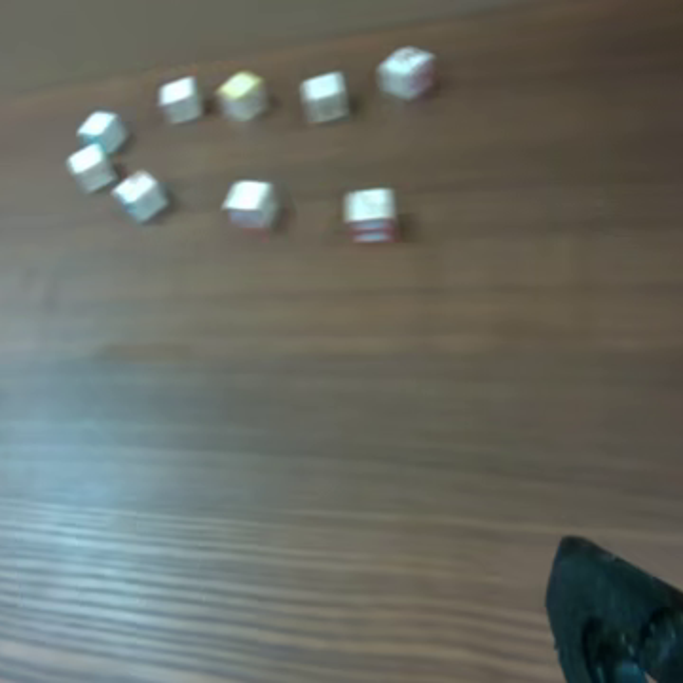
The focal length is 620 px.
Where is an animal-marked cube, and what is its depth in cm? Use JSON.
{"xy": [406, 69], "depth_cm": 54.5}
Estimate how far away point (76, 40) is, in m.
0.69
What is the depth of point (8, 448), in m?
0.49
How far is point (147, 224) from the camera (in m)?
0.58
